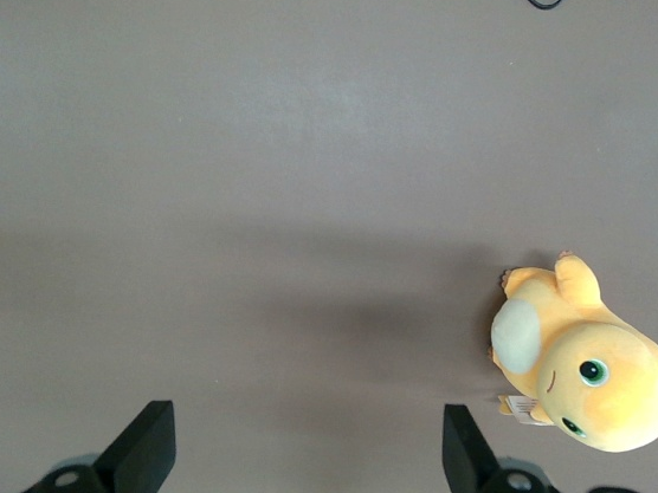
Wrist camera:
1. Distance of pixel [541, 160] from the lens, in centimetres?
about 53.9 cm
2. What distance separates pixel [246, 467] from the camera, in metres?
about 0.640 m
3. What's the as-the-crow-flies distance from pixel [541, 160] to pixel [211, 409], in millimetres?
about 517 mm
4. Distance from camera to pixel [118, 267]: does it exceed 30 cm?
yes
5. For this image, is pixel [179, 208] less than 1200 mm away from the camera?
yes
